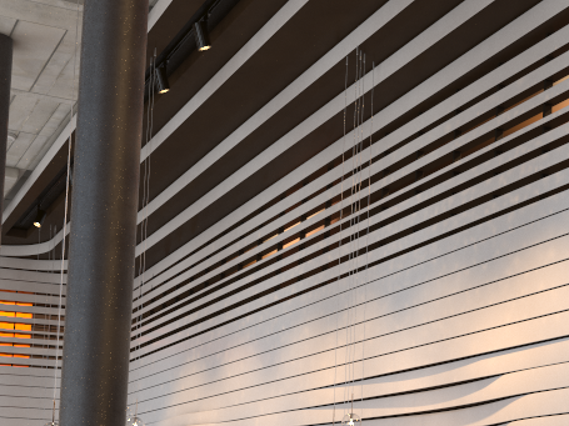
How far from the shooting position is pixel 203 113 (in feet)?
39.3

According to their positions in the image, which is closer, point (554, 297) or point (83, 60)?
point (83, 60)

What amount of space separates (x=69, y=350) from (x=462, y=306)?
396 centimetres

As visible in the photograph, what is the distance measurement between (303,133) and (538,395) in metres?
4.51

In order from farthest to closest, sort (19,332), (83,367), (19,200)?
(19,332) > (19,200) > (83,367)

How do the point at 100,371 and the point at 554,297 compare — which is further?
the point at 554,297

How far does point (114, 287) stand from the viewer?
6.04 meters

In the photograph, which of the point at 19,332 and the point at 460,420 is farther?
the point at 19,332

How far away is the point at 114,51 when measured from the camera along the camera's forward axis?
638cm

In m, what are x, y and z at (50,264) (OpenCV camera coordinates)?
(-3.93, 0.84, 18.54)

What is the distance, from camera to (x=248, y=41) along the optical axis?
1069 centimetres

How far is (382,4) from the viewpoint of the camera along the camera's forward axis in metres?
9.57

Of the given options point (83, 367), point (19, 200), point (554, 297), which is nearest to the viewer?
point (83, 367)

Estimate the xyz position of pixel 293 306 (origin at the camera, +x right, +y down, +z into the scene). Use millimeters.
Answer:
(97, 997, 11864)

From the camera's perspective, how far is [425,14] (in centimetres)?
932

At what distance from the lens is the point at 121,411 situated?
593 cm

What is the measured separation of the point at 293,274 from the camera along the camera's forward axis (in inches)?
472

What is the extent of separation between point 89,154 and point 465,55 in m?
4.26

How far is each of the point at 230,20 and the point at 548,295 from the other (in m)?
4.09

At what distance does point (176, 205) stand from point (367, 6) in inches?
222

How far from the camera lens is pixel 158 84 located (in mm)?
11322

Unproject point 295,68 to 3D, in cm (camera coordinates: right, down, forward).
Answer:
(9, -133, 1082)

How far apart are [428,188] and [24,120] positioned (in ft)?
18.3
